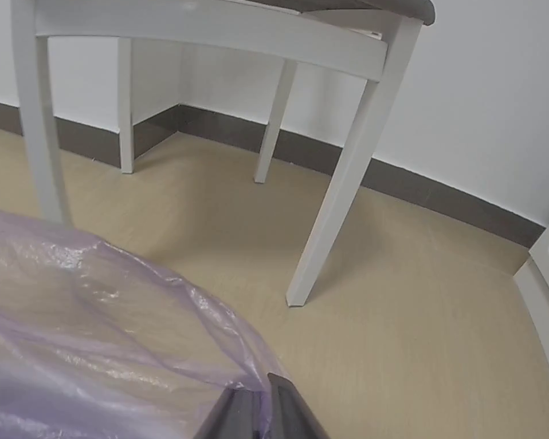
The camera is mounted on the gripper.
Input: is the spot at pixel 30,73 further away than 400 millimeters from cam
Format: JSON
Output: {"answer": false}
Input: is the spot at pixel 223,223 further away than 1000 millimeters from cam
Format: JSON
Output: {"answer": false}
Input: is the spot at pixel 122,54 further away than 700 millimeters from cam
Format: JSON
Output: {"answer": false}
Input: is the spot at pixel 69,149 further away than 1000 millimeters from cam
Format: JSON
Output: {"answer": false}
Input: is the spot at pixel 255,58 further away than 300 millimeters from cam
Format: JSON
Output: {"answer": true}
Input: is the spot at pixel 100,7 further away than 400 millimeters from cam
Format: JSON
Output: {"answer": false}
